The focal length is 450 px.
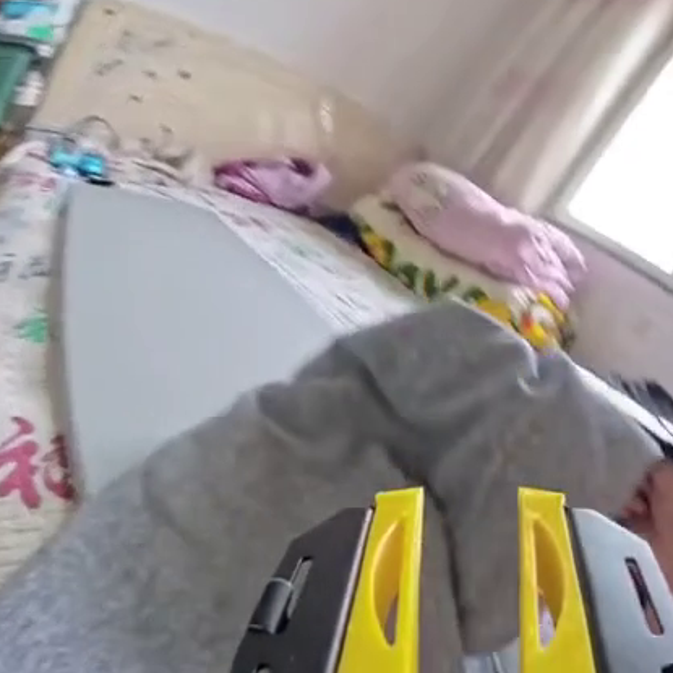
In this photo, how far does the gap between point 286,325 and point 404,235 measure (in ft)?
4.137

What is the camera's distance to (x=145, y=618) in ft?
0.719

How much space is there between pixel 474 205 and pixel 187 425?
1582 millimetres

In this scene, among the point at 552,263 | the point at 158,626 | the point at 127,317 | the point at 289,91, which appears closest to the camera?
the point at 158,626

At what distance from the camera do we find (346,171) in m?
2.520

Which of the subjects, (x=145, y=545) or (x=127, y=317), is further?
(x=127, y=317)

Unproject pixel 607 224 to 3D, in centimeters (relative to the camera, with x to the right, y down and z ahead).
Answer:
(133.5, -66.8, 210.7)

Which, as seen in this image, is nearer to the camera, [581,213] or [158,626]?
[158,626]

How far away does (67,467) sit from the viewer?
30.1 cm

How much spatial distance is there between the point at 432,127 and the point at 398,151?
0.274m

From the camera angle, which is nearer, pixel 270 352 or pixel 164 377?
pixel 164 377

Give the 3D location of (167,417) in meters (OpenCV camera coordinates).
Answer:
(-0.157, 0.065, 0.413)

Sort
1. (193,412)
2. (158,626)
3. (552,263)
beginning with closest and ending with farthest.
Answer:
(158,626) → (193,412) → (552,263)

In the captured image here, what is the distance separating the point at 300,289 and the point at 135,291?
0.445 metres

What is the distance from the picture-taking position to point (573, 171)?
223.6 cm

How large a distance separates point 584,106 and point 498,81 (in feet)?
1.722

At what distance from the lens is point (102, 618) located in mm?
208

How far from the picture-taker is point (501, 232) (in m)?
1.579

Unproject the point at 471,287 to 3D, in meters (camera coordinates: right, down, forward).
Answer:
(0.465, -0.186, 1.598)

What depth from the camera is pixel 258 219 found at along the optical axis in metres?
1.719

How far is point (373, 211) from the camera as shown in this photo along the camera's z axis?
2.096 metres

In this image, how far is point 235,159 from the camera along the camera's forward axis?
2.174m

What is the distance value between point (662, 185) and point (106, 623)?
8.529ft
